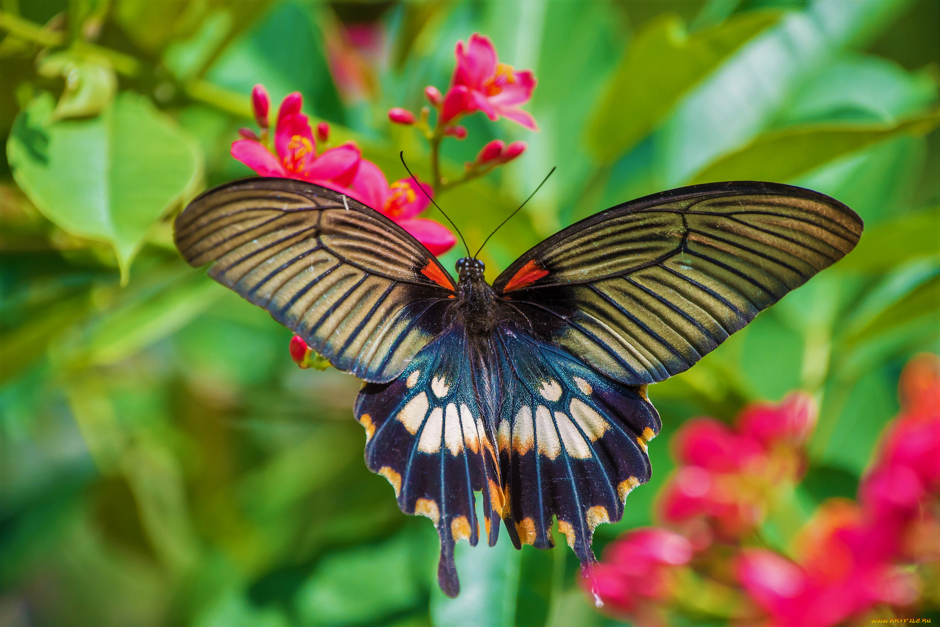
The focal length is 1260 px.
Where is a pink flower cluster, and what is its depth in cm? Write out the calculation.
Location: (335, 167)
Endpoints: (252, 107), (455, 239)
Apparent span = √((455 - 252)² + (239 - 107)²) = 242 px
Actual span ≈ 4.5 cm
Distance from the camera = focal length × actual span / apparent span = 1260 × 4.5 / 242 = 23.4 cm
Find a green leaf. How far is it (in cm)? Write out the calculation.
Location: (663, 75)
Endpoints: (588, 139), (768, 11)
Apparent span = √((768 - 588)² + (139 - 11)²) = 221 px
Actual span ≈ 4.6 cm
Distance from the camera = focal length × actual span / apparent span = 1260 × 4.6 / 221 = 26.2 cm
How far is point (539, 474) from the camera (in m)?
0.246
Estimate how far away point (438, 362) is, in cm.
25.4
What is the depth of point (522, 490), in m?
0.242
